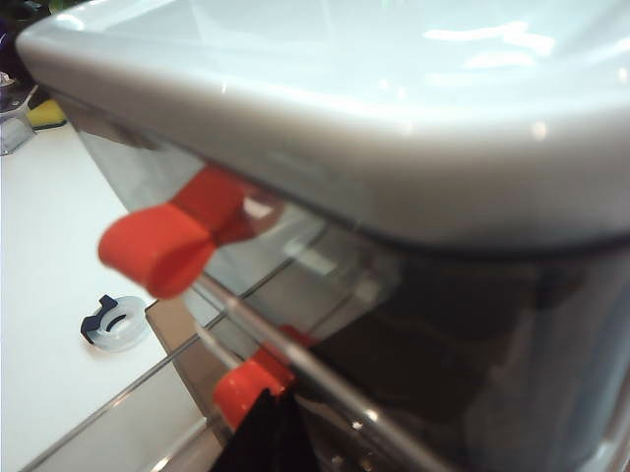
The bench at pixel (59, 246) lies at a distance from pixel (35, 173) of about 24.8 centimetres.
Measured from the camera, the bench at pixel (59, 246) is 50.2 centimetres away.
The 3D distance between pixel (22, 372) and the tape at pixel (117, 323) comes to 8.2 centimetres.
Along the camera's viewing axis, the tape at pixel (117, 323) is 38.2 centimetres out.
